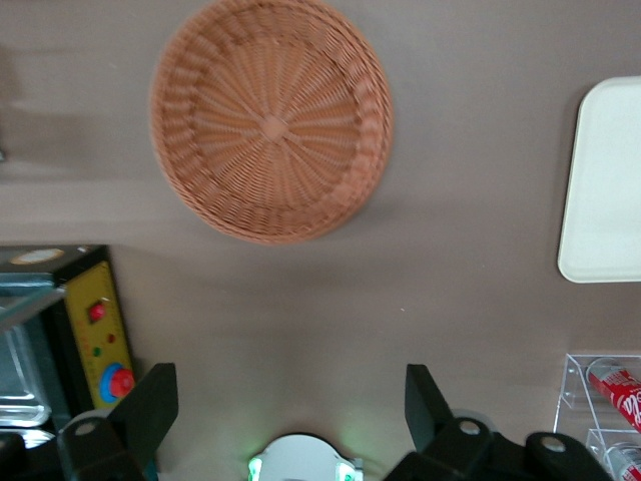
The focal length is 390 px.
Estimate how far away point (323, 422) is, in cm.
66.3
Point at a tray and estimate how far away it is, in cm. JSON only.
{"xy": [606, 190], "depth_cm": 51.0}
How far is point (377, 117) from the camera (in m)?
0.461
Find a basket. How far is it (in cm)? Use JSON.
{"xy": [271, 118], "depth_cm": 50.2}
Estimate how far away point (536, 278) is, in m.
0.556
